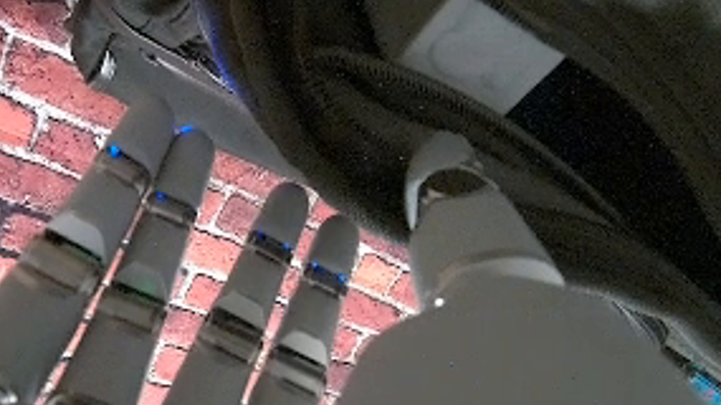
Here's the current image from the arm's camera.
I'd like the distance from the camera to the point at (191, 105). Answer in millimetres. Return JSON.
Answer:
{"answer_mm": 390}
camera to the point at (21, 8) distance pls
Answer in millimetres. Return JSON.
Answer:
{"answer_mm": 655}
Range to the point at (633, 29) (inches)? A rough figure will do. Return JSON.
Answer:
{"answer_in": 6}
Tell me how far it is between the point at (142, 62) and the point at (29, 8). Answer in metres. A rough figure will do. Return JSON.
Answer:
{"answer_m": 0.42}
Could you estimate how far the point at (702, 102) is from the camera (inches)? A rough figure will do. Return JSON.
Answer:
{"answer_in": 7}
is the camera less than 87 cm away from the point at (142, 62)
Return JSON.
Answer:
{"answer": true}
